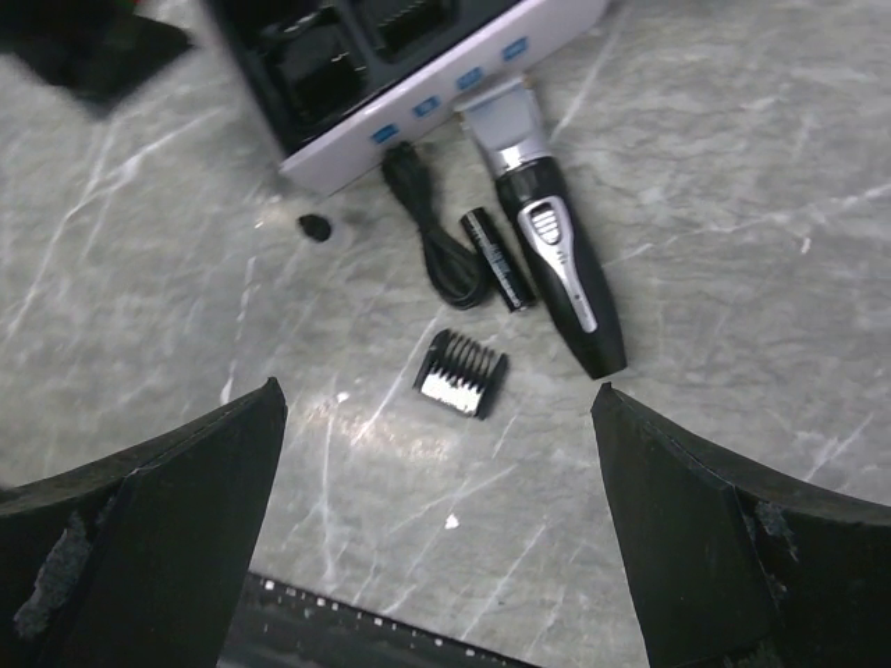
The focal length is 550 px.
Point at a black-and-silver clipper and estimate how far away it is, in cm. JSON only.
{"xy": [552, 259], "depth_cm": 29.4}
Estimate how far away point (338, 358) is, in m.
0.362
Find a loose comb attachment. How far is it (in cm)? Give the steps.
Location: (461, 373)
Edge pixels: (425, 357), (496, 390)
Size in pixels = sqrt((496 - 425)**2 + (390 - 357)**2) = 78 px
Physical size ~ 4.8 cm
Depth = focal length * physical size / size in pixels = 550 * 4.8 / 78 = 33.8 cm
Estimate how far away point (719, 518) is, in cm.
7.8
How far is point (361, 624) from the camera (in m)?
0.357
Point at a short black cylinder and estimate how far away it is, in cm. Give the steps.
Location: (499, 259)
Edge pixels: (470, 210), (524, 306)
Size in pixels = sqrt((524 - 470)**2 + (306 - 210)**2) = 110 px
Physical size ~ 6.6 cm
Depth = focal length * physical size / size in pixels = 550 * 6.6 / 110 = 33.0 cm
